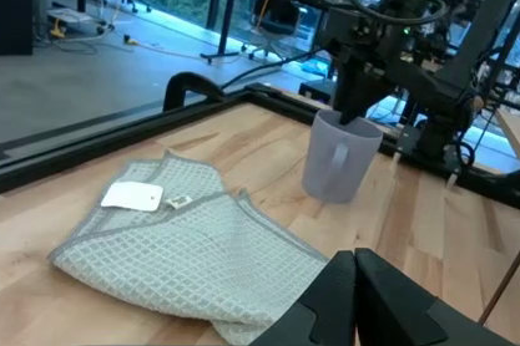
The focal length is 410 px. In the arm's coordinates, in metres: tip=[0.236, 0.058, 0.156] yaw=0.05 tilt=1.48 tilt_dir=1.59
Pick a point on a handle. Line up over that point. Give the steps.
Handle: at (342, 151)
Going straight down, the gripper lands: below the picture
Error right in the picture: about 0.049 m
Error up in the picture: about 0.370 m
Picture right, in the arm's axes = (cos(yaw), sin(yaw)) = (cos(0.05), sin(0.05)) = (0.999, 0.050)
Picture up, in the arm's axes = (-sin(yaw), cos(yaw)) = (-0.050, 0.999)
Move = error right * picture right + error up * picture up = 0.049 * (0.999, 0.050) + 0.370 * (-0.050, 0.999) = (0.030, 0.372) m
Goal = tip + move = (0.236, 0.058) + (0.030, 0.372) = (0.266, 0.430) m
Length of the move = sqrt(0.030^2 + 0.372^2) = 0.373 m
Already lined up (within 0.02 m)? 0.373 >= 0.02, so no
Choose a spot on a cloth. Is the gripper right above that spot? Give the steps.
Cloth: at (201, 261)
Going straight down, the gripper lands: below the picture
Error right in the picture: about -0.060 m
Error up in the picture: about 0.169 m
Picture right, in the arm's axes = (cos(yaw), sin(yaw)) = (cos(0.05), sin(0.05)) = (0.999, 0.050)
Picture up, in the arm's axes = (-sin(yaw), cos(yaw)) = (-0.050, 0.999)
Move = error right * picture right + error up * picture up = -0.060 * (0.999, 0.050) + 0.169 * (-0.050, 0.999) = (-0.068, 0.166) m
Goal = tip + move = (0.236, 0.058) + (-0.068, 0.166) = (0.168, 0.224) m
Length of the move = sqrt((-0.068)^2 + 0.166^2) = 0.179 m
Lined up (within 0.02 m)? 0.179 >= 0.02, so no
